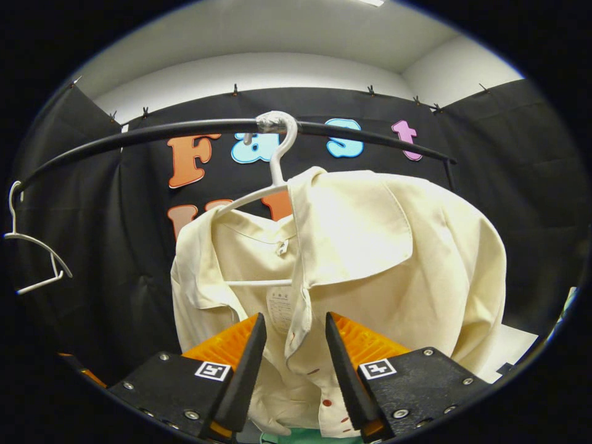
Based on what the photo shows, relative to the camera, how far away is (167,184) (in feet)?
2.588

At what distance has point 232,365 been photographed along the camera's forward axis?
67mm

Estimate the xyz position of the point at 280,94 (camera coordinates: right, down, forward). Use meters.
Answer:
(-0.081, -0.791, 0.868)

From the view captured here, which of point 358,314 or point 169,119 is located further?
point 169,119

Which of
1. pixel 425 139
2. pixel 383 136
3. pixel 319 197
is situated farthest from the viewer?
pixel 425 139

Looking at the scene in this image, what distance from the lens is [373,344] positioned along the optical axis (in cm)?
8.2

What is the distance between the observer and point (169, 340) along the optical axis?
2.314 ft

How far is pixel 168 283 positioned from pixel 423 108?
6.581 feet

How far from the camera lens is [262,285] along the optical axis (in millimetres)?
206

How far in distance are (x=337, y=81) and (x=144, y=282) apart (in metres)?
1.740

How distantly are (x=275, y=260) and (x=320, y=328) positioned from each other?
0.353ft

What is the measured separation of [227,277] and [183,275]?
0.186 ft

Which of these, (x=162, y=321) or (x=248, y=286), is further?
(x=162, y=321)

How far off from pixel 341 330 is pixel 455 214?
0.131 meters

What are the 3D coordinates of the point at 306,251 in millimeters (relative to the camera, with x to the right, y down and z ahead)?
(8, 24, 140)

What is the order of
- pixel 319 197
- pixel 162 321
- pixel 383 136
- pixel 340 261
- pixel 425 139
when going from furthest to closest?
pixel 425 139, pixel 162 321, pixel 383 136, pixel 319 197, pixel 340 261

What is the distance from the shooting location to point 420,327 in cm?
11.9

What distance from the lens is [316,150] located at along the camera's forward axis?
0.848 metres

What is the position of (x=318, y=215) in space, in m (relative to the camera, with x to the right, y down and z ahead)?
(0.017, -0.006, 0.147)

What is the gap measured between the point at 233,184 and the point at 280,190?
67.4 cm

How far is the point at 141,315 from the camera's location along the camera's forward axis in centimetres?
65.8

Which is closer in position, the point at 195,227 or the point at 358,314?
the point at 358,314

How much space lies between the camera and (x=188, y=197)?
78.5 centimetres
